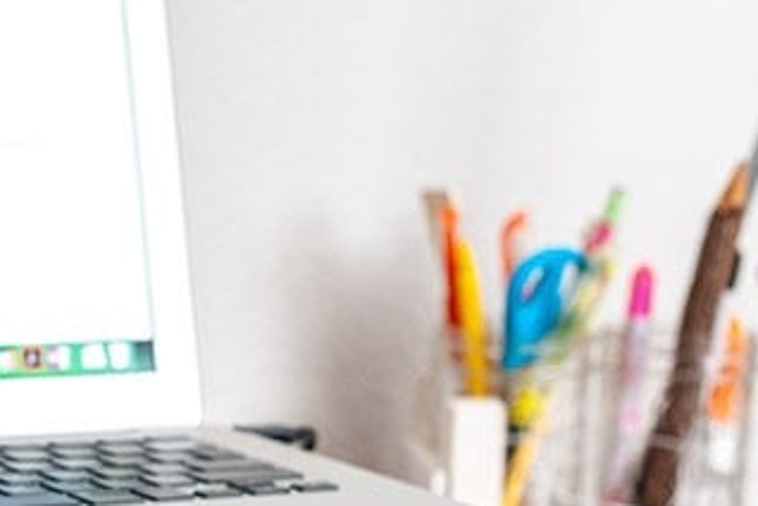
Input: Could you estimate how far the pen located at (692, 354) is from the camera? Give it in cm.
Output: 152.1 centimetres.
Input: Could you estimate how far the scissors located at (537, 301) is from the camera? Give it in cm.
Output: 152.3 centimetres.
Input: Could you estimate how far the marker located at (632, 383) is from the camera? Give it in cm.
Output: 153.7 centimetres.
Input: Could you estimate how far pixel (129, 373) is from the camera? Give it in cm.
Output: 134.7 centimetres.
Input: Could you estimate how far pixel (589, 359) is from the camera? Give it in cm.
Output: 156.0 centimetres.
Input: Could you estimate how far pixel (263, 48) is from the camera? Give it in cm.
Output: 154.2 centimetres.
